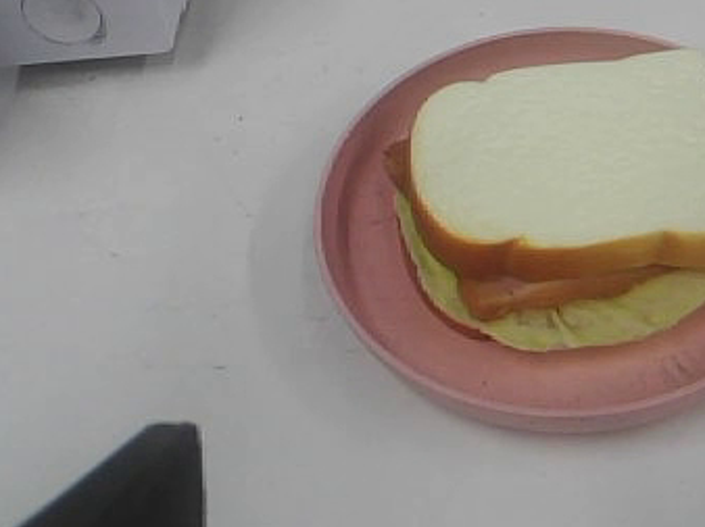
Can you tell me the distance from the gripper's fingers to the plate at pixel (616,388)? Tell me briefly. 27.7 cm in a straight line.
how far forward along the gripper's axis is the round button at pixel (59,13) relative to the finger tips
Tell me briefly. I'd say 40.2 cm.
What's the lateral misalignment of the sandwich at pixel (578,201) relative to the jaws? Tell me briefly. Roughly 4.3 cm to the right.
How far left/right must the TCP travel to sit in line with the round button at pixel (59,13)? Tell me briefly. Maybe 19.0 cm to the left.
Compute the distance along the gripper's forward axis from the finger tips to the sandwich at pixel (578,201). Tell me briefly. Roughly 27.1 cm.
